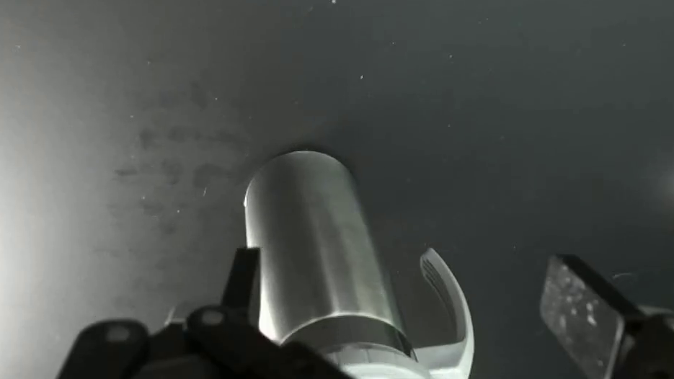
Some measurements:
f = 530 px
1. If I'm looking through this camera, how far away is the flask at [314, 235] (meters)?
Estimated at 0.325 meters.
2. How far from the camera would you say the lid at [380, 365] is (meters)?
0.231 meters.
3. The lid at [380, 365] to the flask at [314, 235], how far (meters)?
~0.111 meters
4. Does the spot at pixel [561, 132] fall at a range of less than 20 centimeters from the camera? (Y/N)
N
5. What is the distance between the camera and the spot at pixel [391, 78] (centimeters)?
About 41.8 centimeters from the camera.
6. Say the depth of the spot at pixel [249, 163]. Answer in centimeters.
Around 42.9 centimeters.
